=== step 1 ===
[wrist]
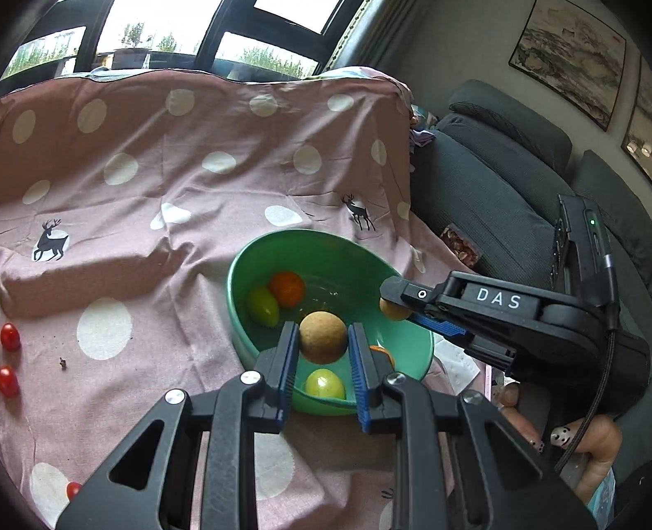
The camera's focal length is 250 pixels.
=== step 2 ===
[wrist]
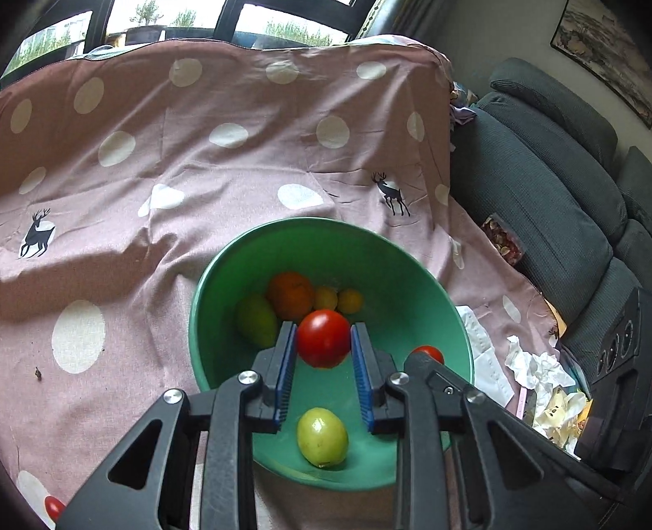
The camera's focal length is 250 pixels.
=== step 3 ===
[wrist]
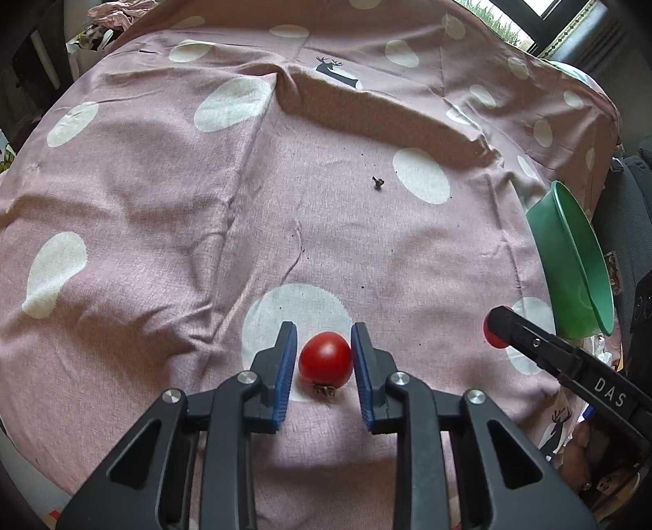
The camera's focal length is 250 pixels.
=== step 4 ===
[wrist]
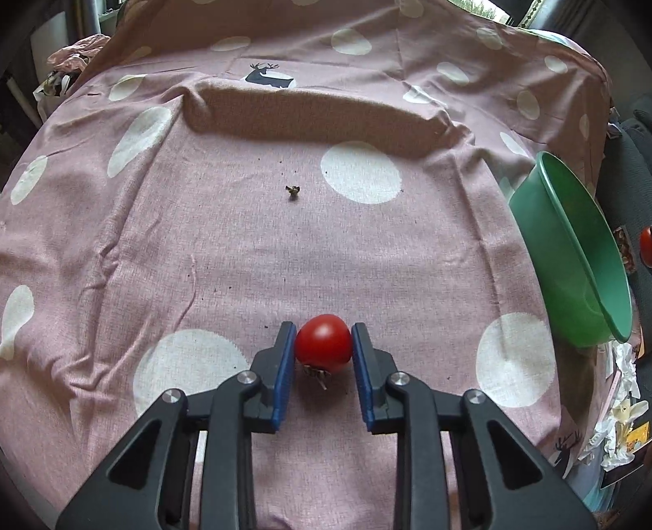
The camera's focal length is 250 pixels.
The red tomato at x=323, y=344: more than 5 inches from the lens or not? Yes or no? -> no
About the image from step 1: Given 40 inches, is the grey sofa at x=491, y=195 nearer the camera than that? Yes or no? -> yes
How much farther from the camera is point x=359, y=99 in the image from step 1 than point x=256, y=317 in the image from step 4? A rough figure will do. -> 17 inches
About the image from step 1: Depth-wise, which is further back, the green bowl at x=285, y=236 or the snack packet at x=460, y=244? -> the snack packet
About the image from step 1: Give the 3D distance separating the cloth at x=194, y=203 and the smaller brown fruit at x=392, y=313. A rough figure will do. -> 13 inches
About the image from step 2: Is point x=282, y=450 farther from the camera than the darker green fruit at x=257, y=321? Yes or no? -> no
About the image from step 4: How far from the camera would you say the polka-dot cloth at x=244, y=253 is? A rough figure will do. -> 6 inches
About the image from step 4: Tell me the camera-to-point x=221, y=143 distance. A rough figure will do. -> 7 inches
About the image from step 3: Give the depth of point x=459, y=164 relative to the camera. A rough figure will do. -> 10 inches
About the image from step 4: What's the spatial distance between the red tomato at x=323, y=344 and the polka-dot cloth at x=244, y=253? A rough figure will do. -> 3 inches
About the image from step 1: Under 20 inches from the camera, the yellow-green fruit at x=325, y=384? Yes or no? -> yes
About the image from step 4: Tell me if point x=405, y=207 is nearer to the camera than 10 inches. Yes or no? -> yes
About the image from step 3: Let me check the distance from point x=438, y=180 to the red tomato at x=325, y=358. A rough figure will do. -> 8 inches
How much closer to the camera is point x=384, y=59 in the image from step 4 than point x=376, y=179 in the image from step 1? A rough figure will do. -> 11 inches
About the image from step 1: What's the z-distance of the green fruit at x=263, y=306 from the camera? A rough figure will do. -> 10 inches
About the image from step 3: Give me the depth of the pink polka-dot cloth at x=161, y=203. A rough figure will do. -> 5 inches
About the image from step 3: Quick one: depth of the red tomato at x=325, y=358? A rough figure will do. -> 4 inches
